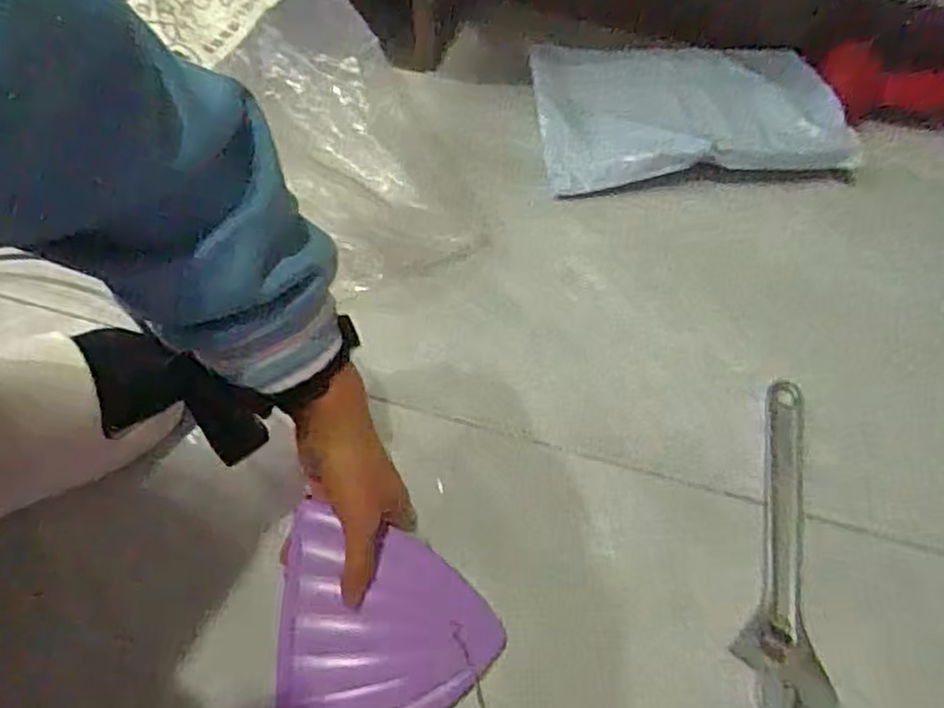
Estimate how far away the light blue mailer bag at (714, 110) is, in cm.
66.8
